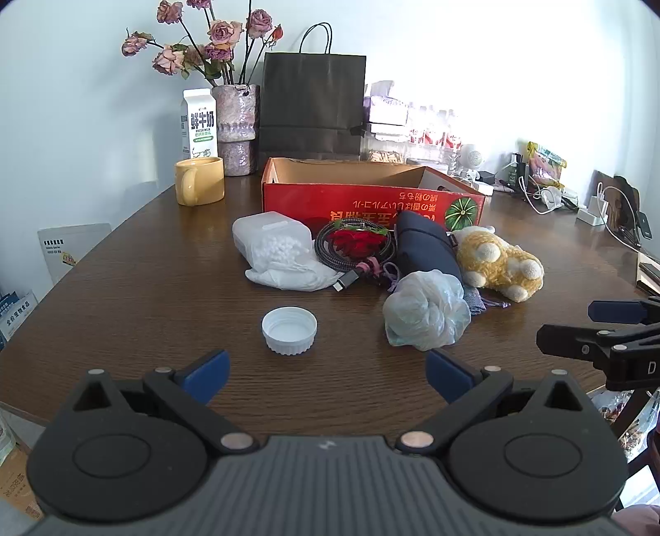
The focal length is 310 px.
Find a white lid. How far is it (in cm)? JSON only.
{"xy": [290, 325], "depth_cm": 23.1}
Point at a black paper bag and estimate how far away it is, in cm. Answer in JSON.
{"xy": [312, 109], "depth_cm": 68.5}
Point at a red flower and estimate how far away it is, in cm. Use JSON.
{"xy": [357, 245], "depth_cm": 32.0}
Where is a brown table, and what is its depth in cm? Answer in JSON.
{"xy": [144, 289], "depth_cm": 28.3}
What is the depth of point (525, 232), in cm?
51.9
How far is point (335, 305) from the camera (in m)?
0.280
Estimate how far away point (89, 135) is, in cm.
70.8
